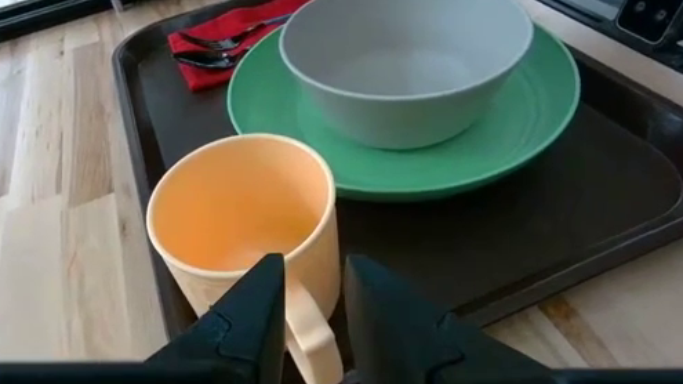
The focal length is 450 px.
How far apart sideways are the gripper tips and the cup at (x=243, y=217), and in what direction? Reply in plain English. For the cup at (x=243, y=217): 3.2 centimetres left.
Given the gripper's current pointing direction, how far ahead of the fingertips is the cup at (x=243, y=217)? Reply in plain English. 14.5 centimetres.
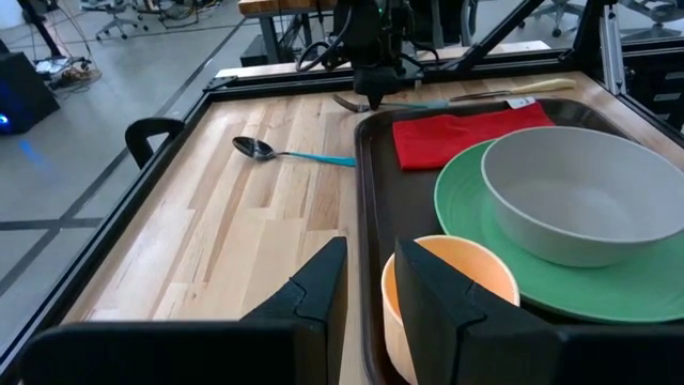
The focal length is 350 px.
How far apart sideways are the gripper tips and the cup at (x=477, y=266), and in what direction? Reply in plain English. For the cup at (x=477, y=266): 8.7 centimetres right.
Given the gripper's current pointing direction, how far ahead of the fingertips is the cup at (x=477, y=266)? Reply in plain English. 12.4 centimetres.
